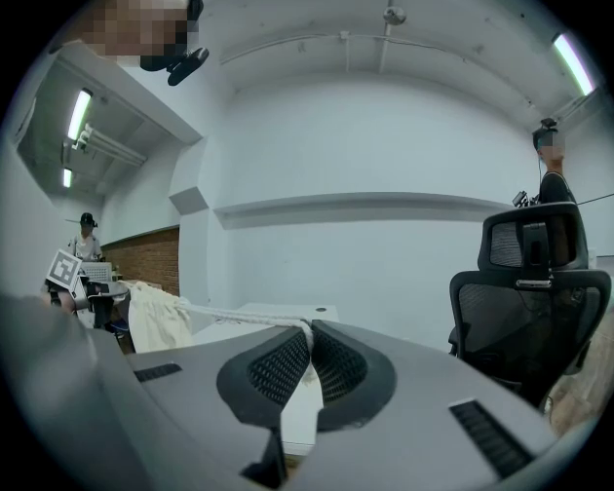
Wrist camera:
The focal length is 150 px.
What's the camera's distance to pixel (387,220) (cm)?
99.7 cm or so.
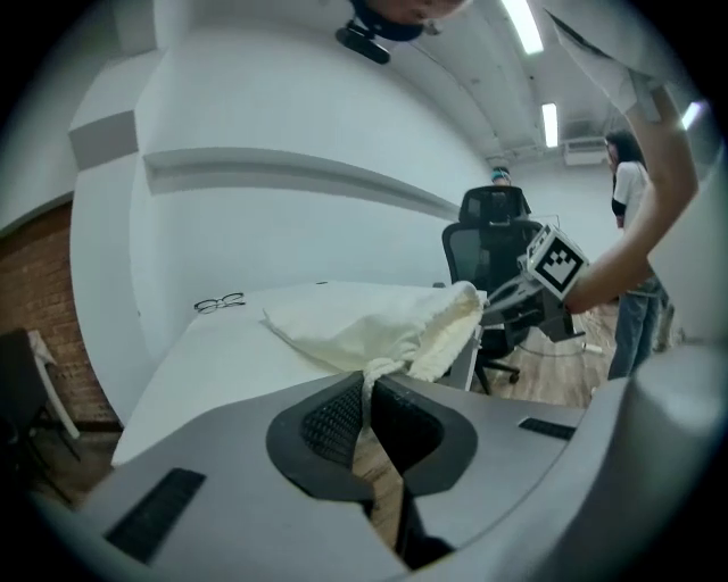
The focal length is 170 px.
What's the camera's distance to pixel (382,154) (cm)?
111.9 cm or so.
